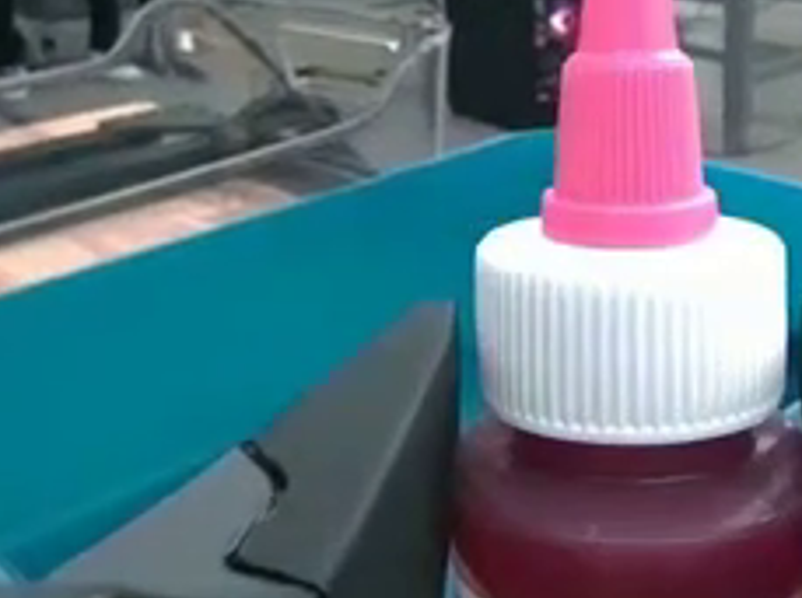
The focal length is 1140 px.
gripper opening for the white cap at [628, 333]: 0.6 inches.
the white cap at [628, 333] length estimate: 1.0 inches.
